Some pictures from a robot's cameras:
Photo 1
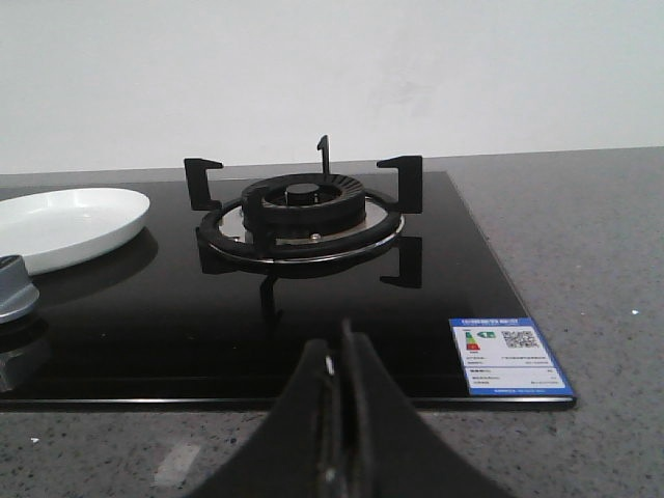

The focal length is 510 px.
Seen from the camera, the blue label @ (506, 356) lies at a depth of 25cm.
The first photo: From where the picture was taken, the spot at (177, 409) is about 23cm away.
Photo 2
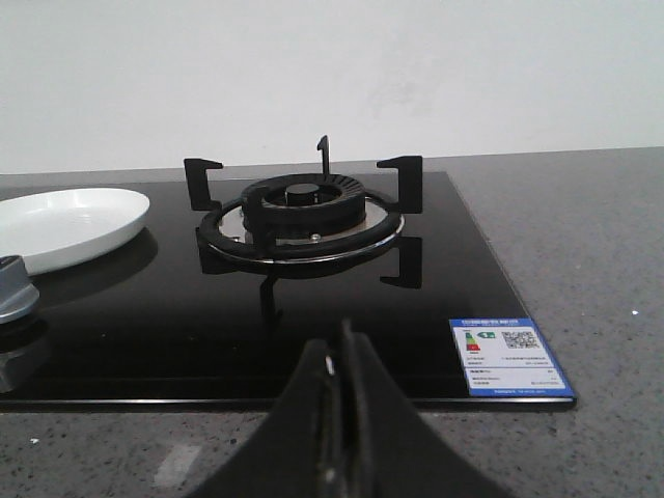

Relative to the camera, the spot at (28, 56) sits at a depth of 69cm.
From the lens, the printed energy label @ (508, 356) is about 25cm away.
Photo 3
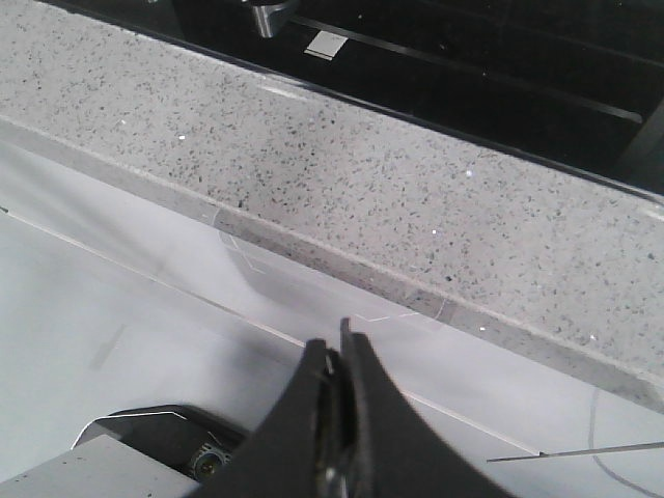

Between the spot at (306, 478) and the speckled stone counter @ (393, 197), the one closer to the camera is the spot at (306, 478).
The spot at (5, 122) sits 29cm from the camera.
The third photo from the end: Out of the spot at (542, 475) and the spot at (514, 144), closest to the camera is the spot at (542, 475).
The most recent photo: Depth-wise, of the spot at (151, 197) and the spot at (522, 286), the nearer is the spot at (522, 286).
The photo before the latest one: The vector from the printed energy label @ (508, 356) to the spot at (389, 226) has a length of 17cm.
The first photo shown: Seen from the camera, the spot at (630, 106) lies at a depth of 64cm.
